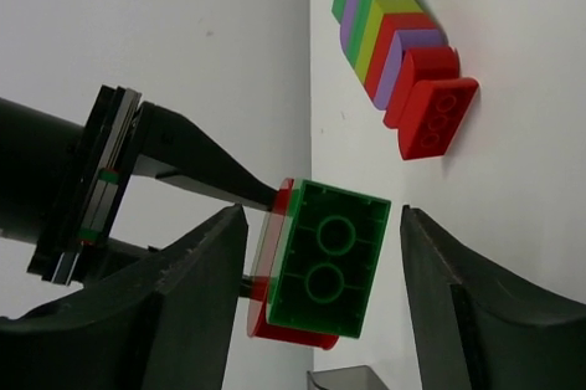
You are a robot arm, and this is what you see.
Operator: In a top-to-bottom list of what's in the photo, would the green brick located at (334, 227) be placed ahead of the purple brick located at (406, 39)?
Robot: no
Operator: Which side of the photo, top or bottom, should a crop start from so that the purple brick located at (406, 39) disappears before the green brick located at (334, 227)?
Robot: top
